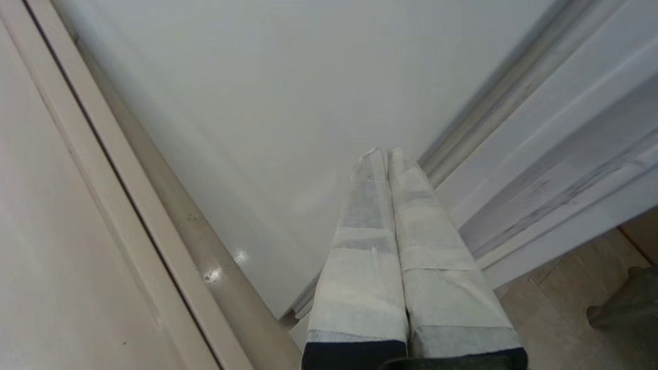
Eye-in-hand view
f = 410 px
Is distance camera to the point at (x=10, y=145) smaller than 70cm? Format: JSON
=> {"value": true}
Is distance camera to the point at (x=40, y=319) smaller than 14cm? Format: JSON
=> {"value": false}
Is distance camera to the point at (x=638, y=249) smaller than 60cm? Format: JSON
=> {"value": false}
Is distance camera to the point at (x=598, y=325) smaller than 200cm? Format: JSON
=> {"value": true}
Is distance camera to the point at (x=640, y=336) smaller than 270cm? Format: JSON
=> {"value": true}
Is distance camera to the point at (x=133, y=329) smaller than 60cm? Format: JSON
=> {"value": true}
